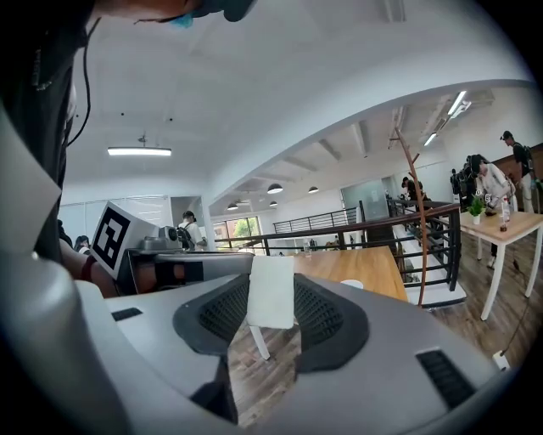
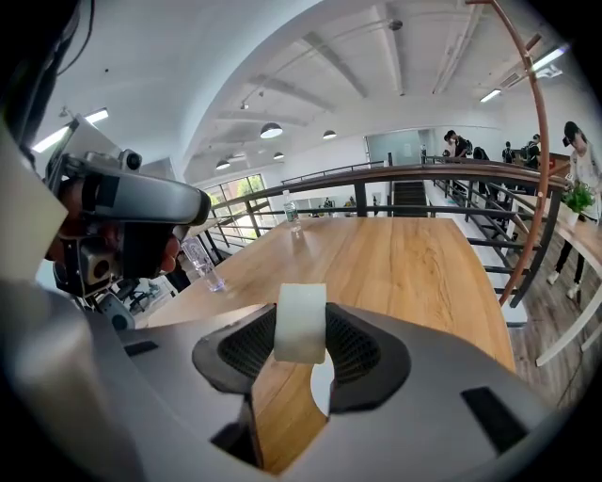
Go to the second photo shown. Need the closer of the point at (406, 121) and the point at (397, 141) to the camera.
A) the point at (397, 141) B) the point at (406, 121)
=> B
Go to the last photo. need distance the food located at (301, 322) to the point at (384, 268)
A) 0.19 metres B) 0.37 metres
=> B
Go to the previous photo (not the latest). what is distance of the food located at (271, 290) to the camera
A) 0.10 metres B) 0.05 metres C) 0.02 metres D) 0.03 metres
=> A
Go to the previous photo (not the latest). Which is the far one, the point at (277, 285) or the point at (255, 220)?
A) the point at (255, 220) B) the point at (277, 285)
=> A
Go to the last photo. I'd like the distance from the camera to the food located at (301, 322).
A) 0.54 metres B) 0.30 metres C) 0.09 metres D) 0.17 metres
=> C
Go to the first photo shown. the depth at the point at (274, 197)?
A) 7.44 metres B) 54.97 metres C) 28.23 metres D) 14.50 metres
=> A
